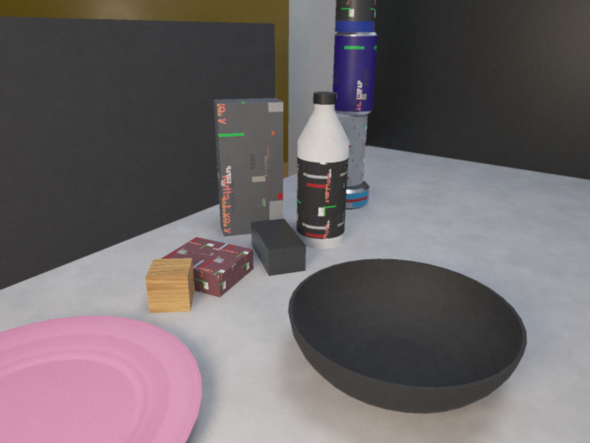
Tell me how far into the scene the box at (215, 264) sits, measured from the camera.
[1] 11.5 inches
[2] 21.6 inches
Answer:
2
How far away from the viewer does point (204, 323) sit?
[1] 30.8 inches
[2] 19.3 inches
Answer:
2
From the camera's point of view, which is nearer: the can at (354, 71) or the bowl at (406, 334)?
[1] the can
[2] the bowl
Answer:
2
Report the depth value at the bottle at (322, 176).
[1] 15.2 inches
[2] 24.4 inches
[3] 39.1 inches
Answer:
2
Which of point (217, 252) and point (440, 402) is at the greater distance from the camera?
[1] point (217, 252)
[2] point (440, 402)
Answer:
1
